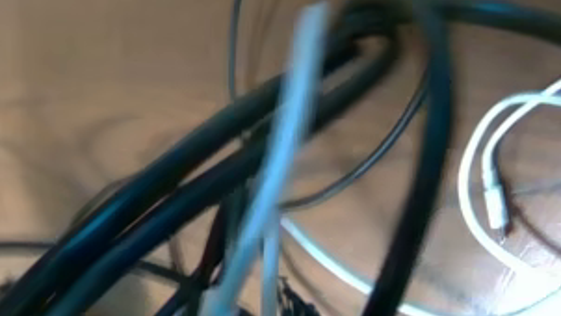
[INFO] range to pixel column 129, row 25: 17.8 inches.
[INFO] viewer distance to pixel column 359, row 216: 13.1 inches.
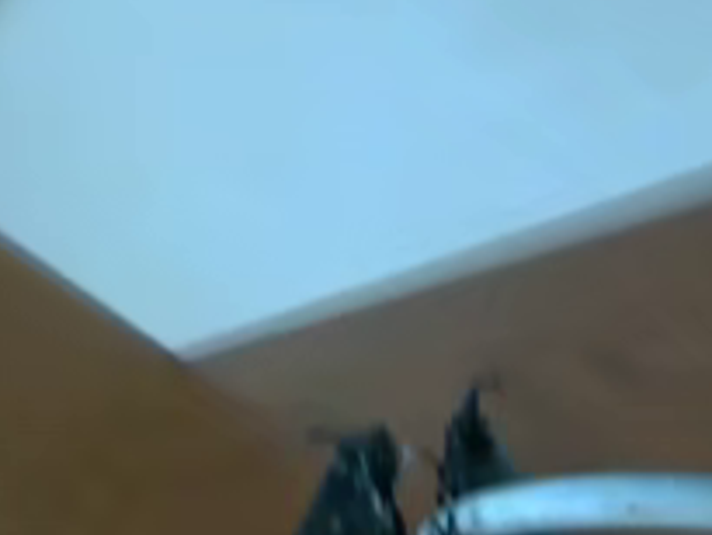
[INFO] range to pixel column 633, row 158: 25.7 inches.
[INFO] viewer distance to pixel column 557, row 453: 23.8 inches.
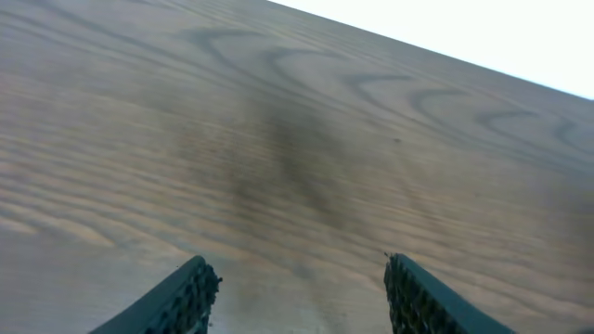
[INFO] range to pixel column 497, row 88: 17.8 inches.
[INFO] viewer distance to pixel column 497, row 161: 15.6 inches.
